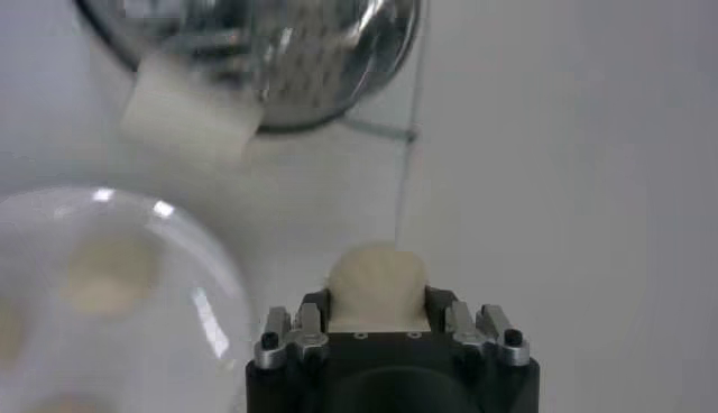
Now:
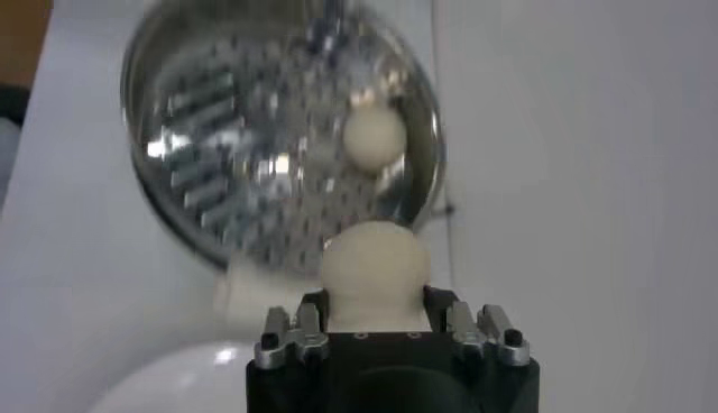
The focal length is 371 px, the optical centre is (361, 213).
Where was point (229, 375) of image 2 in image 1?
[136, 235]
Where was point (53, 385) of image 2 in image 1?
out of view
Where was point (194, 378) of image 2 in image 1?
[93, 228]
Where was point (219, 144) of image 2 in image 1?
out of view
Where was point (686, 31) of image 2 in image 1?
out of view
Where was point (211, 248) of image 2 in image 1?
[131, 54]
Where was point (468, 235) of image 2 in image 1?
[424, 166]
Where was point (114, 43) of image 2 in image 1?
out of view
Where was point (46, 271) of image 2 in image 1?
out of view
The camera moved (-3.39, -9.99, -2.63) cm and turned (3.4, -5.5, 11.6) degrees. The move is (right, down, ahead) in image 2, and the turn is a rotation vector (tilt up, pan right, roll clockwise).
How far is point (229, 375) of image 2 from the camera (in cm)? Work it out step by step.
Same point in image 1: (136, 235)
Lens distortion: small
With the camera's turn undone = (136, 235) rotated by (-3.4, 5.5, -11.6) degrees = (191, 295)
Disparity in y = 295 - 375 = -80 px
Pixels from centre = 295 - 213 = 82 px
Depth = (focal length × move down - pixels from centre × move ahead) / disparity = (371 × (-9.99) - 82 × (-2.63)) / (-80) = (-3706.29 - (-215.66)) / (-80) = -3490.63 / (-80) = 43.6 cm
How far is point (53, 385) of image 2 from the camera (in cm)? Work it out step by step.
Same point in image 1: out of view, so can't triangulate
Estimated depth ≈ 37.5 cm
